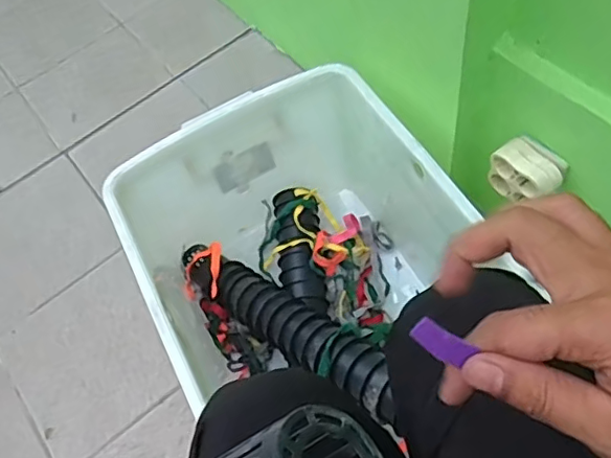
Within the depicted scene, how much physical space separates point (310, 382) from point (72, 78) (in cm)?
116.2

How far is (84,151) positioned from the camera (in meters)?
1.221

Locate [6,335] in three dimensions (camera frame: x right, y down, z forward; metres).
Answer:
(-0.526, 0.187, 1.042)

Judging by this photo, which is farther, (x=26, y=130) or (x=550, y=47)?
(x=26, y=130)

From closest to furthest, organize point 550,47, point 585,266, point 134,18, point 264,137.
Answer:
1. point 585,266
2. point 550,47
3. point 264,137
4. point 134,18

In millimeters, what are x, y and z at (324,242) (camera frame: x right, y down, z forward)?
(31, 21, 935)

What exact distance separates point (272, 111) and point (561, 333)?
685 millimetres

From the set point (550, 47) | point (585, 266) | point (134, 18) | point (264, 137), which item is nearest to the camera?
point (585, 266)

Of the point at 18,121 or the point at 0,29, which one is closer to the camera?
the point at 18,121

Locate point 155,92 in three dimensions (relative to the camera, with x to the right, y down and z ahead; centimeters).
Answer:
(-33.1, -30.1, 130.2)

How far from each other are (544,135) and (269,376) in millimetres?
545

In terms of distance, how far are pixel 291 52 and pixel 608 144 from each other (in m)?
0.742

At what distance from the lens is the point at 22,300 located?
1.071 meters

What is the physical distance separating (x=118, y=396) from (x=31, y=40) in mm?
940

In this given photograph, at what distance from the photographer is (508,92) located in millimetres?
790

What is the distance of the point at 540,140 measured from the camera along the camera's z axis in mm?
797

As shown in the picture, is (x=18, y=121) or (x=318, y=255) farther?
(x=18, y=121)

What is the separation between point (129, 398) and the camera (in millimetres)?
967

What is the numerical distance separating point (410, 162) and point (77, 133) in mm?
805

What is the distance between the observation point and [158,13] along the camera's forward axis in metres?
1.416

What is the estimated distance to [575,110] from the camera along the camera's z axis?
705 mm

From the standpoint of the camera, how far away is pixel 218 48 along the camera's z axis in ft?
4.312

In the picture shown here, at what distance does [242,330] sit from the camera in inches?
34.85
